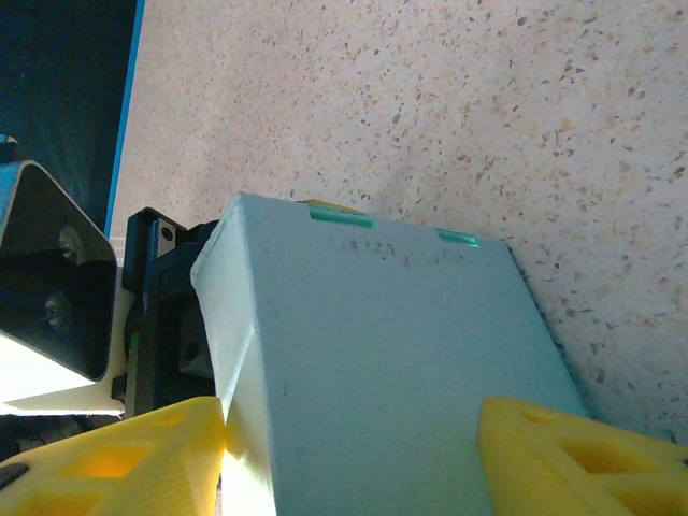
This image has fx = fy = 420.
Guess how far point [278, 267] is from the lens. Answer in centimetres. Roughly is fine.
9cm
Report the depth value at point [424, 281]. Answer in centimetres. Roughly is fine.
12cm
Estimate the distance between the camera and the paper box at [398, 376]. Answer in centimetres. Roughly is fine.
10cm
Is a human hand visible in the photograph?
No, a human hand is not visible in the photograph.
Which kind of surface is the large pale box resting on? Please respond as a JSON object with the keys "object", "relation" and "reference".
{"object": "large pale box", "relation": "on", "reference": "speckled light-coloured surface"}
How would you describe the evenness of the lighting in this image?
The lighting is uneven, with overexposed bright areas at the lower left and a dark region in the upper left corner.
